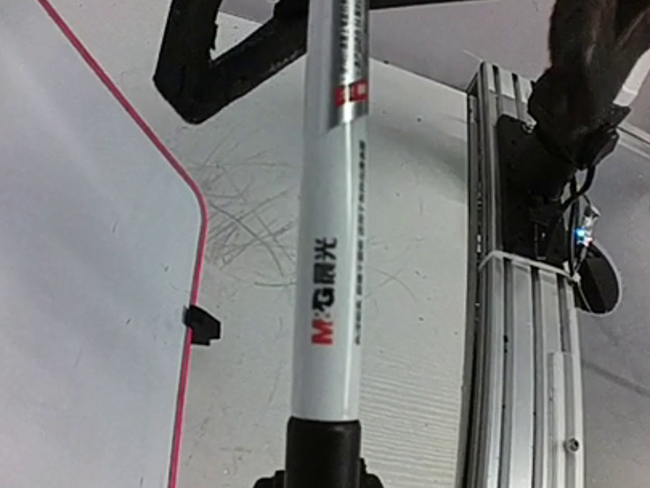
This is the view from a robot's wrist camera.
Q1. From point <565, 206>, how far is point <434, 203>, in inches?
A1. 5.3

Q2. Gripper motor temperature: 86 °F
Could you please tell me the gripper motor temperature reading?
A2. The gripper motor temperature is 86 °F.

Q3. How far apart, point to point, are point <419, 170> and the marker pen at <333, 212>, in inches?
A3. 18.7

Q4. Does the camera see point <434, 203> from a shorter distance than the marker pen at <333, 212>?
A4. No.

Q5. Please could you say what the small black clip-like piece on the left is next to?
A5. The pink edge of the white panel

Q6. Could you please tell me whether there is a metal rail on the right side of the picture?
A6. Yes, there is a silver metal rail on the right side.

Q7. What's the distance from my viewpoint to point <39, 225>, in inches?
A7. 9.7

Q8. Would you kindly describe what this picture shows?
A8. A white marker with a black end is seen close up over a scuffed pale surface, with a pink-edged white panel on the left and a silver metal rail with black equipment on the right.

